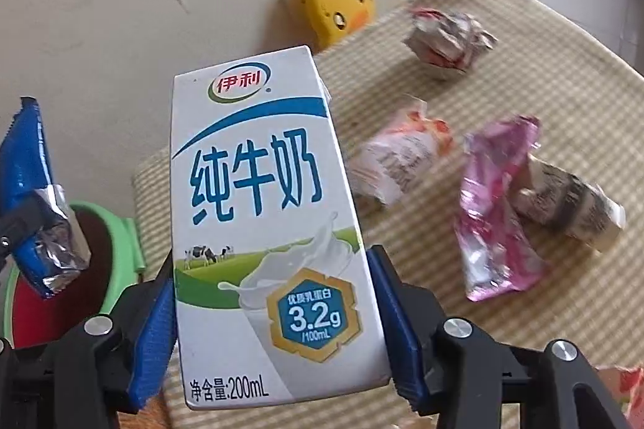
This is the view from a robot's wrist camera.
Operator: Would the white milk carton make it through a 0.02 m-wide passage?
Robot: Nope
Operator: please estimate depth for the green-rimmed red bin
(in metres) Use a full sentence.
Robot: From the lens, the green-rimmed red bin is about 0.380 m away.
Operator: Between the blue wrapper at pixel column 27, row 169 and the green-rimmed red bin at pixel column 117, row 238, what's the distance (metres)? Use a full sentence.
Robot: The blue wrapper and the green-rimmed red bin are 0.205 m apart.
